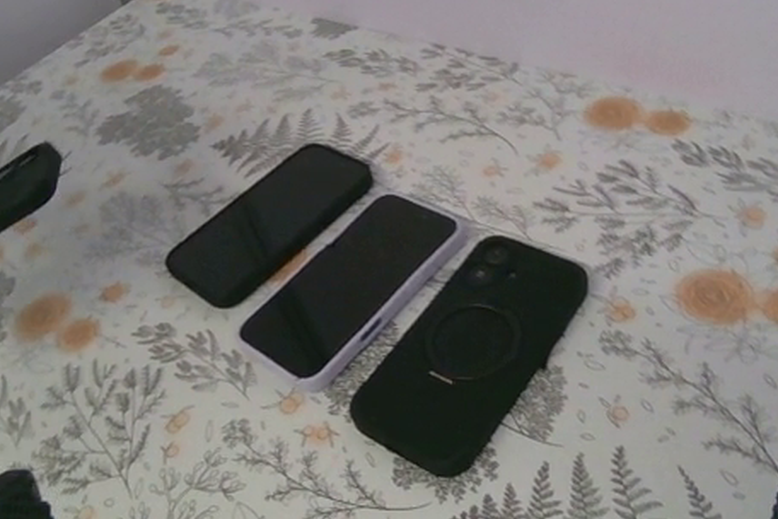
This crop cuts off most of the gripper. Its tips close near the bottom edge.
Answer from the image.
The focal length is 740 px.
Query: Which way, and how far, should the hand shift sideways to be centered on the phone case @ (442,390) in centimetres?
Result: Right: 1.3 centimetres.
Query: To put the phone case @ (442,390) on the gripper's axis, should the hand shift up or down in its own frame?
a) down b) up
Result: a
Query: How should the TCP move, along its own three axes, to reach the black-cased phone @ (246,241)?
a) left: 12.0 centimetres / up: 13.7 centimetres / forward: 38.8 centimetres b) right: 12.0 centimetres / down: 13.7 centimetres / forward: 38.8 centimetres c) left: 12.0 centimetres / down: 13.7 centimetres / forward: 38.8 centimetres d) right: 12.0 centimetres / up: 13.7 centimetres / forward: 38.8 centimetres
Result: c
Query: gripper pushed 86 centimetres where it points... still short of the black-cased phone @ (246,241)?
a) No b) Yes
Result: a
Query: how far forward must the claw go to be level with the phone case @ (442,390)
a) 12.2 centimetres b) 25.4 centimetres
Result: b
